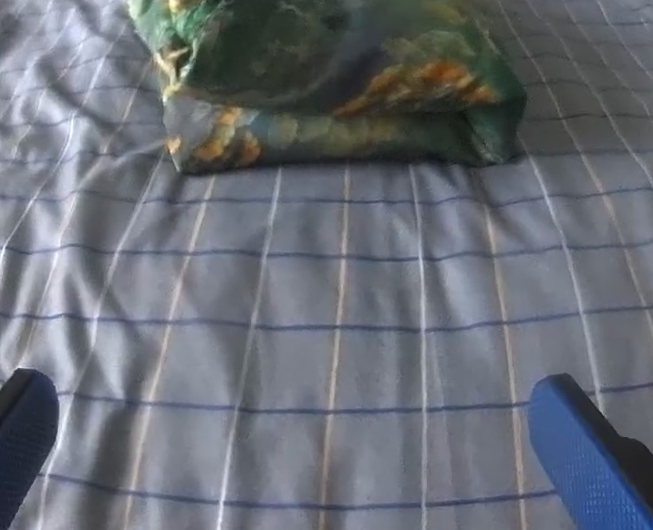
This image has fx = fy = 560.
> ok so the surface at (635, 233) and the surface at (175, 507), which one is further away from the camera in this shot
surface at (635, 233)
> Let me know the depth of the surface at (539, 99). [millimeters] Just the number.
492
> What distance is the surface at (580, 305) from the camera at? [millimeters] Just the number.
337
